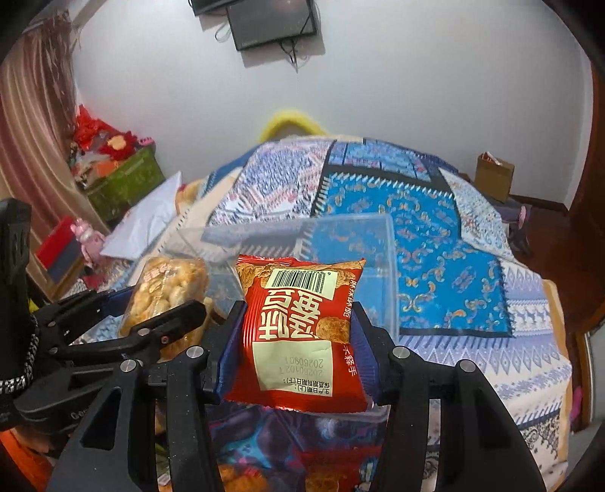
Query: How far does the camera sit from the spot at pixel (345, 324)?
Result: 0.101 m
Query: What's the distance from my viewpoint to the red chip bag at pixel (302, 332)?
Result: 0.097 m
Query: Depth of the spot at pixel (377, 60) from the viewer?
Result: 0.772 m
Query: Would you say the spot at pixel (207, 277) lies more than 0.067 m from where the camera is?
Result: yes
